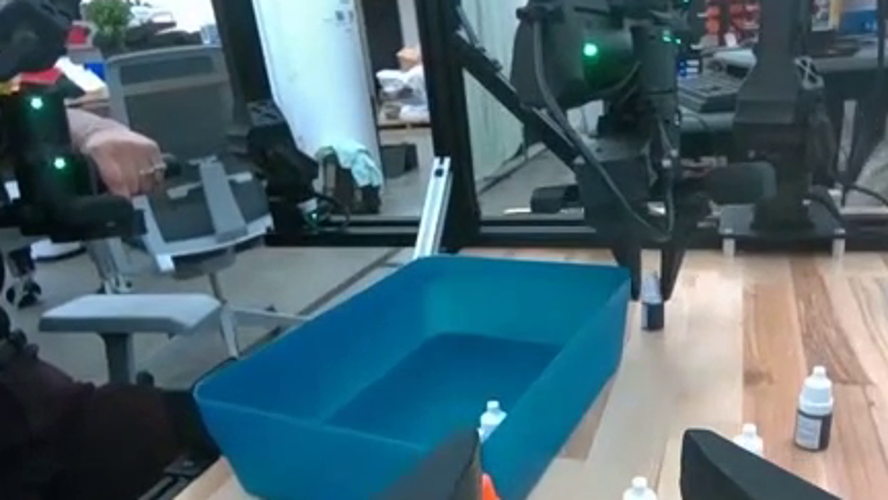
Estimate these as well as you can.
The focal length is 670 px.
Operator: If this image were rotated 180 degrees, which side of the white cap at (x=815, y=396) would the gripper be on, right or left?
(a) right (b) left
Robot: a
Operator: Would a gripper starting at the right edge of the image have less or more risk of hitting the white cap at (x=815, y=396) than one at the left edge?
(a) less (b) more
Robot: b
